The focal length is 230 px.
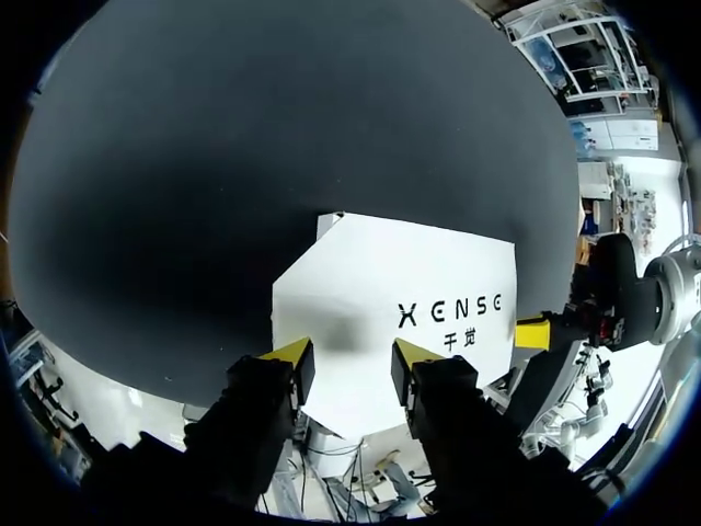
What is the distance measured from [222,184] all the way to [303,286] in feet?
0.305

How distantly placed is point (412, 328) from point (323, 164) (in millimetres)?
132

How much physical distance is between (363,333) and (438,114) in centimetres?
21.6

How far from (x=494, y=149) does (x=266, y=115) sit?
0.854 ft

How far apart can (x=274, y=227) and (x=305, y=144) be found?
0.066m

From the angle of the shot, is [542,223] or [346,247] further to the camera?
[542,223]

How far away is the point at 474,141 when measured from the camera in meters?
0.215

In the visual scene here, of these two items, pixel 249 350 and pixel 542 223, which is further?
pixel 542 223

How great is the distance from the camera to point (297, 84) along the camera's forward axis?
143mm

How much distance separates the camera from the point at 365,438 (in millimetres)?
1258

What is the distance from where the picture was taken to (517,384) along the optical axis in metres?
1.315

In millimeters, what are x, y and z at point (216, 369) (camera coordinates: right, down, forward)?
(-112, 93, 150)

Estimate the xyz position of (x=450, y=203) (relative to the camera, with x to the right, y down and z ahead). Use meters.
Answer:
(0.097, -0.053, 0.210)

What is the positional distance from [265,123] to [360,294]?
5.45 inches

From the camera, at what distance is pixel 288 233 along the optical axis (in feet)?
0.525

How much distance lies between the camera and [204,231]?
0.451ft

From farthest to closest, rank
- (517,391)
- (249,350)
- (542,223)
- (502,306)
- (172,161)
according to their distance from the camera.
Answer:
(517,391) → (542,223) → (502,306) → (249,350) → (172,161)

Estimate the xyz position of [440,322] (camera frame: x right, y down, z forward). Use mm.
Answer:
(64, 47, 155)

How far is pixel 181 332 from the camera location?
137 millimetres

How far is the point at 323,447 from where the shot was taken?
73.4 cm

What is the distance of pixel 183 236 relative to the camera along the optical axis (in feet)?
0.432

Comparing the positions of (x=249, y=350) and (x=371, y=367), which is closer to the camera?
(x=371, y=367)

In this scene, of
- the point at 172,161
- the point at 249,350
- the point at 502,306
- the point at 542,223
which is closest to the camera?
the point at 172,161
